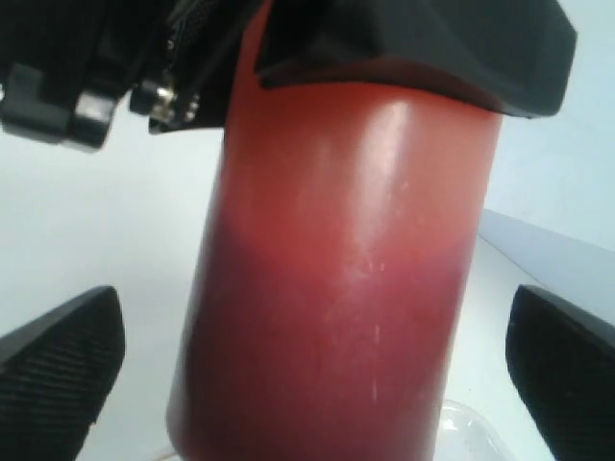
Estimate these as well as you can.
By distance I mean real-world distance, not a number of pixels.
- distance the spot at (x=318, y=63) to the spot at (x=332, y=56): 0.004 metres
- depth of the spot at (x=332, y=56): 0.071 metres
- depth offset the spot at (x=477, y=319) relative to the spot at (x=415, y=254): 0.320 metres
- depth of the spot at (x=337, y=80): 0.082 metres
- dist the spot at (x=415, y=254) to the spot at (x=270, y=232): 0.029 metres
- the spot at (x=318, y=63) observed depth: 0.074 metres
